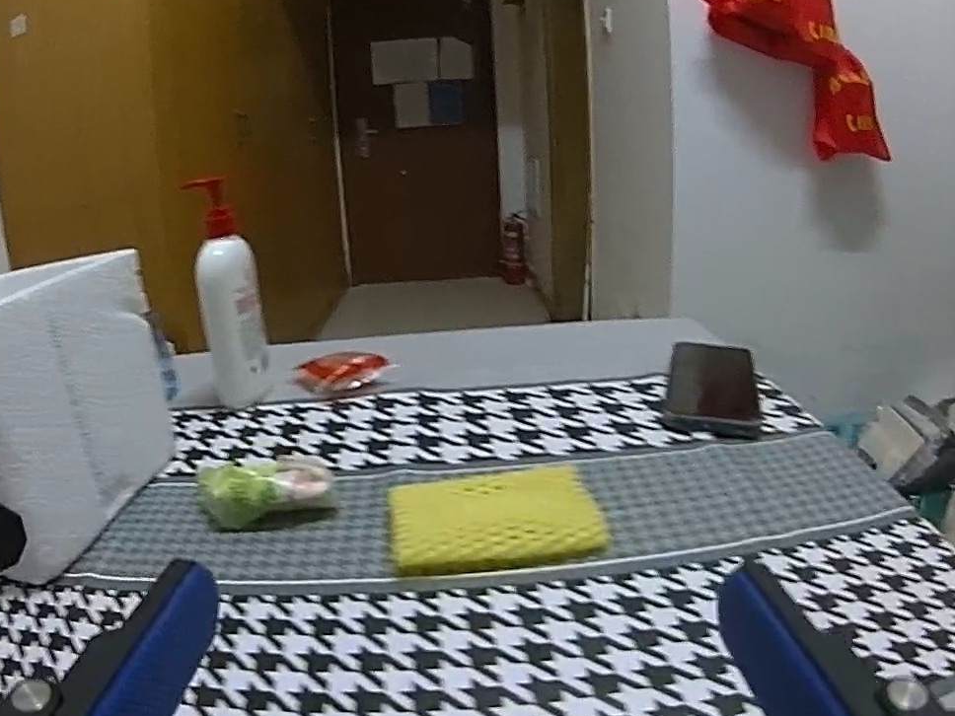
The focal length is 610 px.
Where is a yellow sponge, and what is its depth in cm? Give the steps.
Location: (534, 514)
Edges: (390, 533), (600, 509)
Apparent span = √((600 - 390)² + (533 - 509)²) = 211 px
Physical span ≈ 11.4 cm
Distance from the camera = focal length × physical span / apparent span = 610 × 11.4 / 211 = 33.0 cm
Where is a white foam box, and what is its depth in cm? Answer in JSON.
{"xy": [30, 381], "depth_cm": 27.2}
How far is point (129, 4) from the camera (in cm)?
114.7
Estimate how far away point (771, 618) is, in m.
0.09
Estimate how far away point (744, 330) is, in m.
1.44
